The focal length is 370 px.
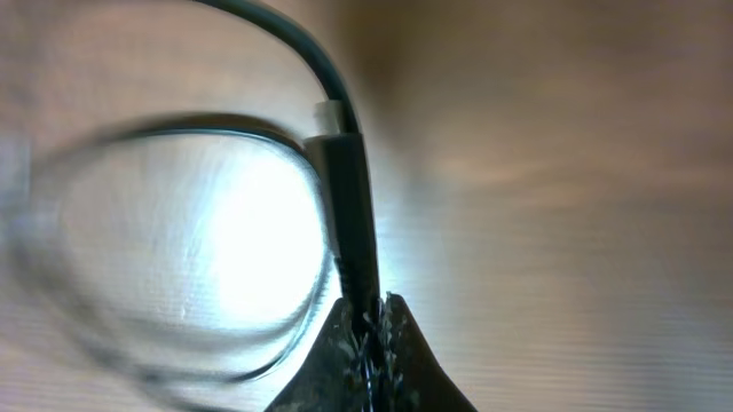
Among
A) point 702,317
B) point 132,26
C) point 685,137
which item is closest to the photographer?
point 132,26

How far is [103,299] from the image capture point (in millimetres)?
160

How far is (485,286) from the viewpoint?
0.533 ft

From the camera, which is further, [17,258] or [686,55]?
[17,258]

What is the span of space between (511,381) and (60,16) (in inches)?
9.35

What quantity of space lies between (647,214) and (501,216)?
60mm

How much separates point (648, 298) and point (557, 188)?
0.078 metres

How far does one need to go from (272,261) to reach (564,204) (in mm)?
120

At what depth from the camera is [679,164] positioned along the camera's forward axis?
0.140 m

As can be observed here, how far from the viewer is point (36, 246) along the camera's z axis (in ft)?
0.487

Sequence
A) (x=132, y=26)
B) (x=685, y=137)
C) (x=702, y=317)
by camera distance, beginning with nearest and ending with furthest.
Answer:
1. (x=132, y=26)
2. (x=685, y=137)
3. (x=702, y=317)

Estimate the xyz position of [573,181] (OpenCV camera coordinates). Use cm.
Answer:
(8.1, -0.9, 14.2)

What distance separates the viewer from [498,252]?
15.5 centimetres

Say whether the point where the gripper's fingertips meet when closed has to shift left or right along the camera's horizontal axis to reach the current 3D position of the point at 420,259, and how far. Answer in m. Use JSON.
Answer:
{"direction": "right", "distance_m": 0.024}

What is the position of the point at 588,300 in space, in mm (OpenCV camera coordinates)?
(102, 43, 167)

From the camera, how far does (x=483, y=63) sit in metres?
0.123

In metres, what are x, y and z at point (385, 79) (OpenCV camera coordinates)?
(0.007, -0.042, 0.124)

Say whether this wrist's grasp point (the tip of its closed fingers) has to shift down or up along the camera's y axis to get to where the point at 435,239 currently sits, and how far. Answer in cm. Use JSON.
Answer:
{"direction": "up", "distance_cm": 2.0}

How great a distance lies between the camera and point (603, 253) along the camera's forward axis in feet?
0.513

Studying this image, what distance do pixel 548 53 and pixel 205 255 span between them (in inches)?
5.81

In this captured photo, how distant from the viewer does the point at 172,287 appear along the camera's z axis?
159mm

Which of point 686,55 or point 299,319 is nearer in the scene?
point 686,55

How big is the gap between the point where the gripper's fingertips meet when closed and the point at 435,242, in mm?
67

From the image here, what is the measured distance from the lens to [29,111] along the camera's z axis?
0.413 feet

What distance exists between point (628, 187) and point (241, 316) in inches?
6.67

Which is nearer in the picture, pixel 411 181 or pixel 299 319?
pixel 411 181

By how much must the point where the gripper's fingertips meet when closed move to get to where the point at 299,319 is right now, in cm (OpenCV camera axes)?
(-2.9, 1.7, 7.3)
